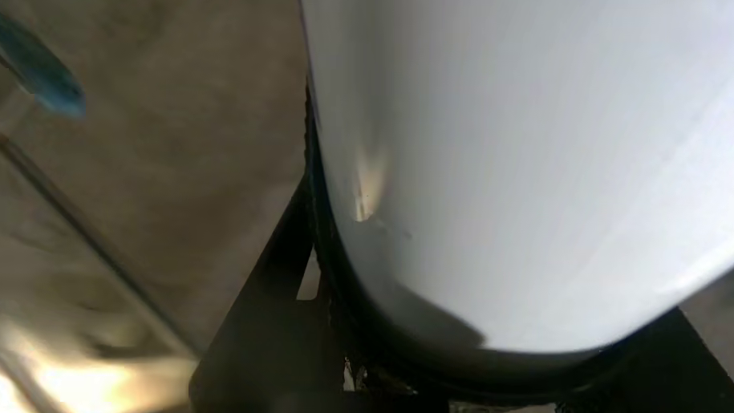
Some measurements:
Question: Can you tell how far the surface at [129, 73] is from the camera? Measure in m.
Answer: 0.900

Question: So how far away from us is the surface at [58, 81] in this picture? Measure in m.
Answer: 0.346

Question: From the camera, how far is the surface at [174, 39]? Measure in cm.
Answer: 93.0

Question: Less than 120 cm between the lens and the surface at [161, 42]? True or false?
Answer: True.

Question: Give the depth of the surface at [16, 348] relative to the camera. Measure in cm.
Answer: 102.1

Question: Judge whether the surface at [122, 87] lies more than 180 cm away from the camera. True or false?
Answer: False.

